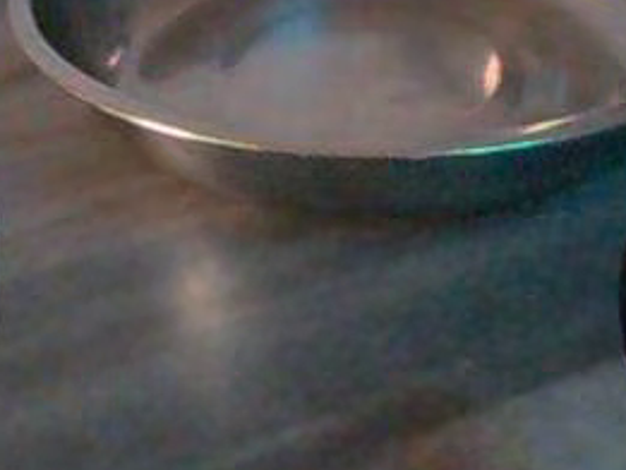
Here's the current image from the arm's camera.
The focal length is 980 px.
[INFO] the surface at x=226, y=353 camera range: 0.161 metres.
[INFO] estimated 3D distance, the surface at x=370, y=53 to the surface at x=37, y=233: 0.092 metres.
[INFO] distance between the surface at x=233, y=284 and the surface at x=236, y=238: 0.012 metres.
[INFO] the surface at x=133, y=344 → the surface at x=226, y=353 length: 0.016 metres.
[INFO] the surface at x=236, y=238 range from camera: 0.183 metres.
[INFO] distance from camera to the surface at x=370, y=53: 0.231 metres.
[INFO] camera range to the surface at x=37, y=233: 0.185 metres.
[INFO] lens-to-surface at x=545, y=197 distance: 0.185 metres.
